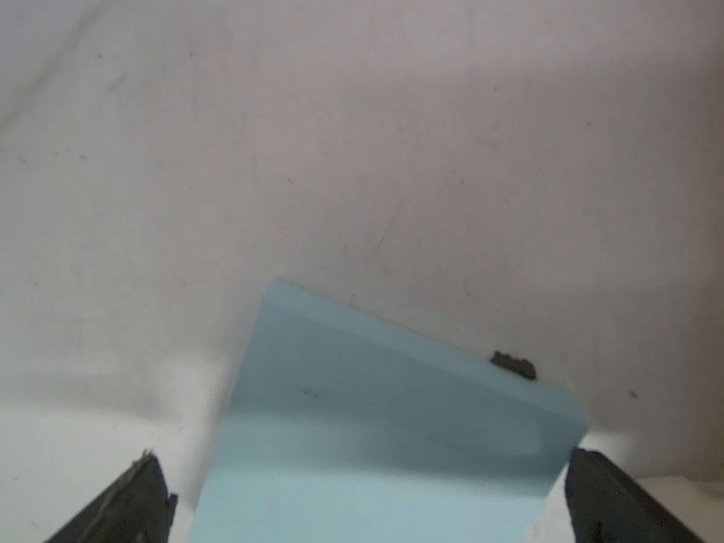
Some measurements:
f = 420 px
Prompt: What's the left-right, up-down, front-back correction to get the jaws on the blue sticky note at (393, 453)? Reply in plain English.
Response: That's 0.8 cm right, 0.5 cm up and 0.0 cm forward.

